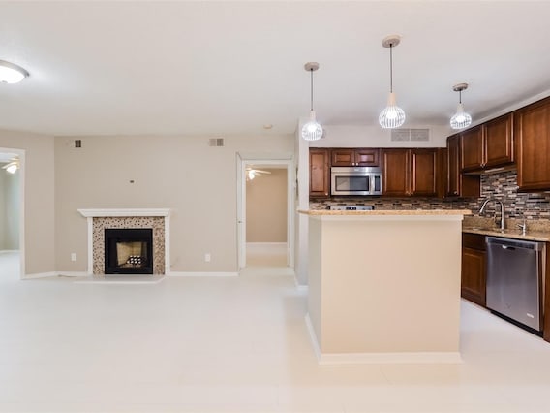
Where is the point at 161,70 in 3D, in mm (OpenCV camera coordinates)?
(-1053, -1257, 2489)

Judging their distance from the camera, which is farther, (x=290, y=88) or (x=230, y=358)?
(x=290, y=88)

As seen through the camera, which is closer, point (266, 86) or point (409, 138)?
point (266, 86)

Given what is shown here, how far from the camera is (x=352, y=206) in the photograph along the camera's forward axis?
4.40 m

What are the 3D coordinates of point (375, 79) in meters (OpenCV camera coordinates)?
(1.00, -1.26, 2.71)

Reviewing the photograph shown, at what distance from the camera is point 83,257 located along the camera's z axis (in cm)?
473

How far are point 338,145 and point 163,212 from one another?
3133 millimetres

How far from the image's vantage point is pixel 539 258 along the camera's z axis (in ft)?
8.04

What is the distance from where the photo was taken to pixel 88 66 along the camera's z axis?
241 centimetres

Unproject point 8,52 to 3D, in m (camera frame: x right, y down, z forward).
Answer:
(-2.17, -1.24, 2.17)

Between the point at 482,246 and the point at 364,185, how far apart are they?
5.40 ft

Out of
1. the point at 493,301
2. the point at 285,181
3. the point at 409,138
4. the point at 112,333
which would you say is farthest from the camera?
the point at 285,181

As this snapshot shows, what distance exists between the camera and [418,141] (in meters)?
4.22

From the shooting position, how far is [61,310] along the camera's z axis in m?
3.03

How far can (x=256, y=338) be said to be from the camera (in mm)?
2400

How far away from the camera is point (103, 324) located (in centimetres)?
268

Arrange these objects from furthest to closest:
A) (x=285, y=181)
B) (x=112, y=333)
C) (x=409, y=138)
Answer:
(x=285, y=181) > (x=409, y=138) > (x=112, y=333)

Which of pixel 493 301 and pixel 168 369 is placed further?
pixel 493 301

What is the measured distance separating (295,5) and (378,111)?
2.26 metres

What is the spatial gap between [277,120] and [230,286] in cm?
256

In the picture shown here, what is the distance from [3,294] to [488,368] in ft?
17.9

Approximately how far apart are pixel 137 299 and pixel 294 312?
6.62 feet

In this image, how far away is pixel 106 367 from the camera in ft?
6.42
